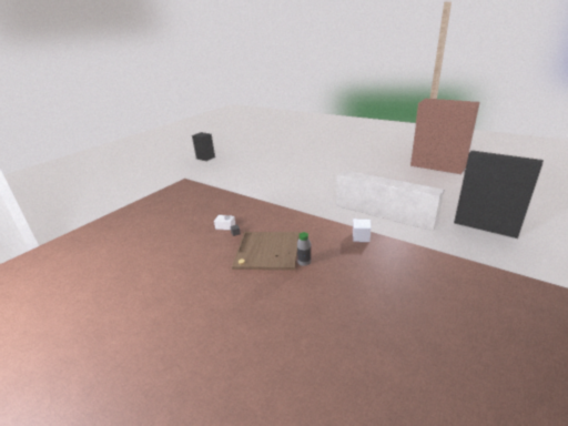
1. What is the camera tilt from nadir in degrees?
60
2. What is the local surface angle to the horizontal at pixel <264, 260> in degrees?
0
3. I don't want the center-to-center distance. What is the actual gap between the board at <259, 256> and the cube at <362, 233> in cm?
19.5
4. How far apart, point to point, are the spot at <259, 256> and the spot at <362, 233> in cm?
36.4
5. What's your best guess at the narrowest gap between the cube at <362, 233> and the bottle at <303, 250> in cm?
18.2
